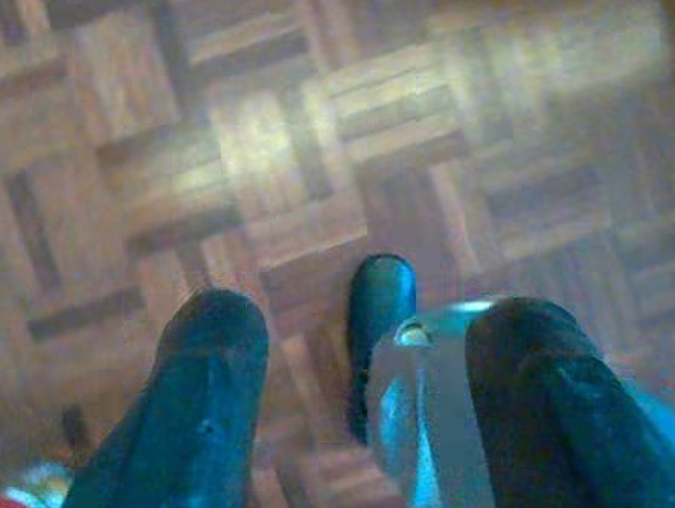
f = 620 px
[request] How far apart are the spot at (236, 226) and the spot at (628, 32) in real space, point to point?
[reply] 0.465 m
[request] the depth at the spot at (134, 130)?
[reply] 0.643 m
[request] Camera-to-spot at (236, 226) range?
[reply] 0.653 m
[request] How far off is the spot at (165, 69) from whoever took this picture?
[reply] 0.643 m
[request] Range to the spot at (628, 32)?
[reply] 0.671 m
[request] Tell me the distance from the viewpoint to the spot at (282, 411).
[reply] 0.657 m
[request] How far is the spot at (421, 99) from where the picture was taken?
[reply] 0.659 m
